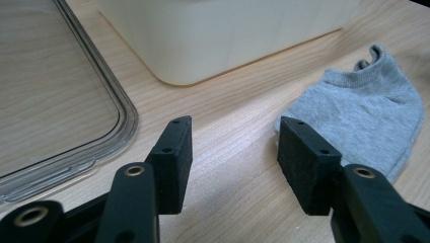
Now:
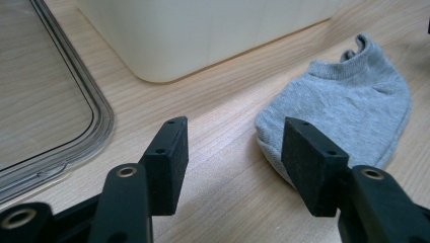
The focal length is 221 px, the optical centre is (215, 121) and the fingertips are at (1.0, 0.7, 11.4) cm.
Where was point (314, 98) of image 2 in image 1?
[330, 105]
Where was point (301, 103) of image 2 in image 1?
[318, 109]
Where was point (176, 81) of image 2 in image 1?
[196, 84]
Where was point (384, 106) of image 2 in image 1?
[398, 115]
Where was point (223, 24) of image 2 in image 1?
[243, 31]
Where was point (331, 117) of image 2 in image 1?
[346, 124]
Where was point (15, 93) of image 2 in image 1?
[45, 91]
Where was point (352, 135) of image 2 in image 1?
[367, 141]
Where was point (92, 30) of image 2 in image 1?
[114, 34]
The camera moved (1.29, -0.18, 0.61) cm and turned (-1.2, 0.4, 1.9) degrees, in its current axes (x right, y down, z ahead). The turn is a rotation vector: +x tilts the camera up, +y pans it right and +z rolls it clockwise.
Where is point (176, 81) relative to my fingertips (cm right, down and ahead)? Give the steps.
In image 1: (196, 84)
Lens distortion: small
Corrected for the turn = (196, 84) rotated by (1.2, -0.4, -1.9) degrees = (193, 80)
Shift in x = 193 − 176 = 17 px
Pixels from centre = 193 − 215 = -22 px
Depth = (focal length × move right − pixels from centre × move ahead) ÷ shift = (221 × 1.29 − (-22) × 0.61) ÷ 17 = (285.09 − (-13.42)) ÷ 17 = 298.51 ÷ 17 = 17.6 cm
Right of the camera = (x − centre x) × depth ÷ focal length = (176 − 215) × 17.6 ÷ 221 = -3.1 cm
Down from the camera = (y − centre y) × depth ÷ focal length = (81 − 121) × 17.6 ÷ 221 = -3.2 cm
From the fingertips = (right, down, depth) − fingertips = (-3.1, -3.2, 17.6) − (1.0, 0.7, 11.4) = (-4.1, -3.9, 6.2) cm
If I closed now, would that point be between the fingertips? no
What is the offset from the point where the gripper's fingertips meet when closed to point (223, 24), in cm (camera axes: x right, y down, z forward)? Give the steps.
In image 1: (243, 31)
Lens distortion: small
Corrected for the turn = (243, 31) rotated by (1.2, -0.4, -1.9) degrees = (239, 25)
Shift in x = 239 − 223 = 16 px
Pixels from centre = 239 − 215 = 24 px
Depth = (focal length × move right − pixels from centre × move ahead) ÷ shift = (221 × 1.29 − 24 × 0.61) ÷ 16 = (285.09 − 14.64) ÷ 16 = 270.45 ÷ 16 = 16.9 cm
Right of the camera = (x − centre x) × depth ÷ focal length = (223 − 215) × 16.9 ÷ 221 = 0.6 cm
Down from the camera = (y − centre y) × depth ÷ focal length = (24 − 121) × 16.9 ÷ 221 = -7.4 cm
From the fingertips = (right, down, depth) − fingertips = (0.6, -7.4, 16.9) − (1.0, 0.7, 11.4) = (-0.4, -8.1, 5.5) cm
If I closed now, would that point be between the fingertips? no
